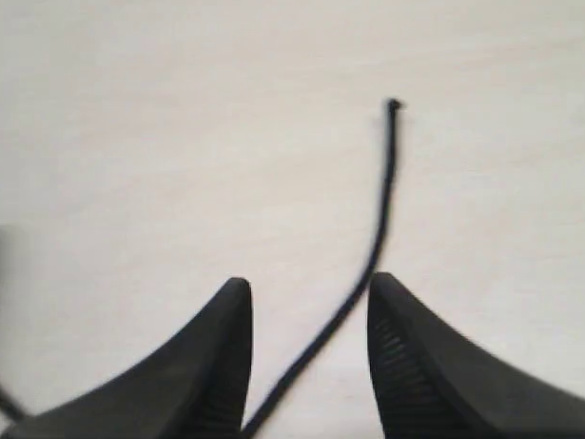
Query: Who's closer to the camera, pixel column 490, row 143 or pixel column 554, row 355?
Result: Weighing pixel column 490, row 143 against pixel column 554, row 355 for camera distance, the nearer is pixel column 554, row 355.
Query: As seen in the photo, which lies farther from the camera: pixel column 54, row 98 or pixel column 167, row 250?
Result: Of pixel column 54, row 98 and pixel column 167, row 250, the camera is farther from pixel column 54, row 98.
Query: what is distance of pixel column 74, row 318 to the camera
In cm, please.
Result: The camera sees pixel column 74, row 318 at a depth of 28.3 centimeters.
